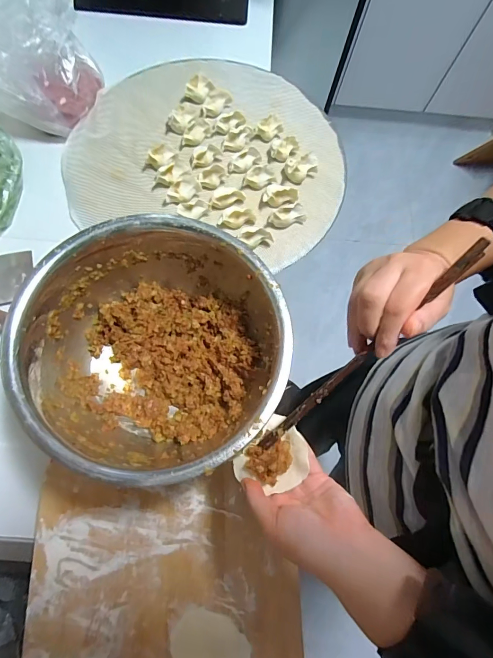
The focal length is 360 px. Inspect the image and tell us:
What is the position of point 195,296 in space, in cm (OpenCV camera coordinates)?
(-7.8, -4.5, 51.1)

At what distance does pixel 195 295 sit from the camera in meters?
0.510

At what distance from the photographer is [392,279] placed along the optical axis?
282 millimetres

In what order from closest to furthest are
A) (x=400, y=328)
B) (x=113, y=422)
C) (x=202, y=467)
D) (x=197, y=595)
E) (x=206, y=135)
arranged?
(x=400, y=328)
(x=202, y=467)
(x=197, y=595)
(x=113, y=422)
(x=206, y=135)

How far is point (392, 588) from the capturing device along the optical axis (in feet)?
0.817

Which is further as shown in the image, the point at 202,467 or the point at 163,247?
the point at 163,247

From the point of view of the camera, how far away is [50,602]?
14.02 inches

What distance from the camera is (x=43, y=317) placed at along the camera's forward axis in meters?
0.393

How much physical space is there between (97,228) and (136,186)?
8.45 inches

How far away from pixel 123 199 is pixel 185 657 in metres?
0.609

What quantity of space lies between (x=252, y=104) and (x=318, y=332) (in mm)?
902

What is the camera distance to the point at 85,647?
348mm

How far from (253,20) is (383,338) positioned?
2.713 feet

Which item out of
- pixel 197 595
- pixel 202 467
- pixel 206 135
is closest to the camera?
pixel 202 467

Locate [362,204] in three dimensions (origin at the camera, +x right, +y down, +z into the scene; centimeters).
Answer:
(54.7, -59.7, 179.7)

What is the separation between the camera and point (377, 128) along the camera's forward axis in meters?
1.928

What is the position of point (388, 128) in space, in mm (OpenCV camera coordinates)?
(719, -1031, 1940)

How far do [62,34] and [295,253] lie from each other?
1.656 feet

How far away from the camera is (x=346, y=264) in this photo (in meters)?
1.588

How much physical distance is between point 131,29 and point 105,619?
104.5 cm

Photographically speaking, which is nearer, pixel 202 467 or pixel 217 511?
pixel 202 467

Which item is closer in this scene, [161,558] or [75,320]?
[161,558]

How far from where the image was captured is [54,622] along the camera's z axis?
0.351 metres
